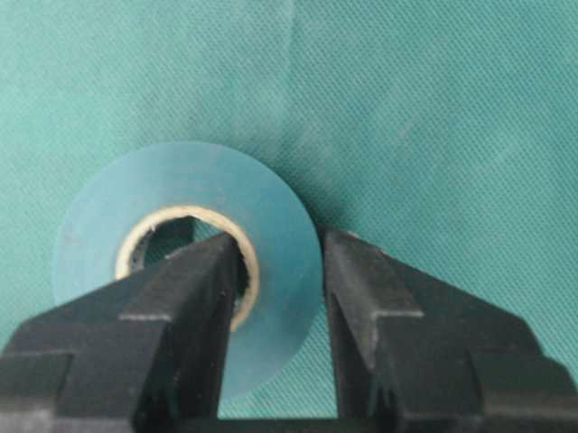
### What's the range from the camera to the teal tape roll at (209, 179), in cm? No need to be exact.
roughly 14 cm

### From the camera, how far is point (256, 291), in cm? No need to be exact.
roughly 14 cm

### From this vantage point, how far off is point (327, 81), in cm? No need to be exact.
roughly 16 cm

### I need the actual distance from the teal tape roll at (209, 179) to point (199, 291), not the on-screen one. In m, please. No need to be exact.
roughly 0.04 m

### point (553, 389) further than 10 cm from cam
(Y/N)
N

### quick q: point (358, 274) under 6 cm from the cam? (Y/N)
N

